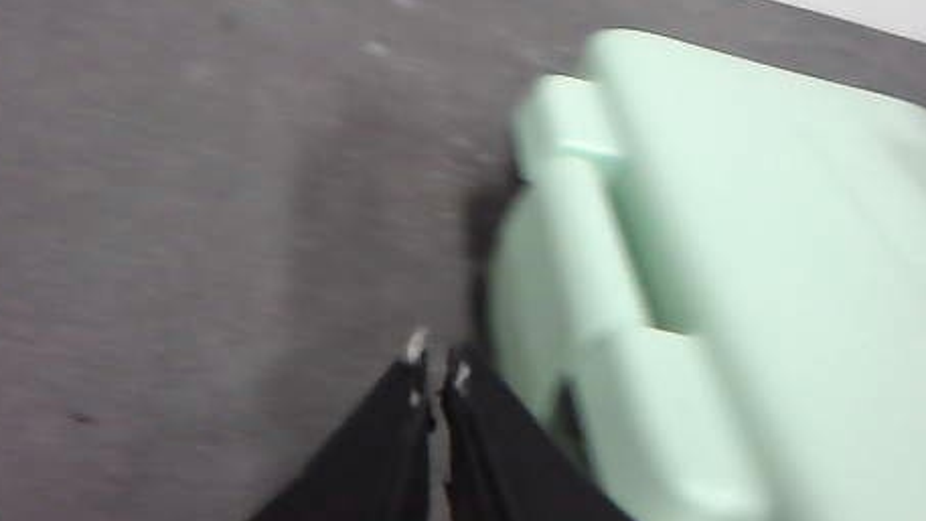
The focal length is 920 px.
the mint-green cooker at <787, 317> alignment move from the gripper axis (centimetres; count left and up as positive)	(-8.2, -4.3)
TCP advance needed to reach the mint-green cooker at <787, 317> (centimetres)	8.8
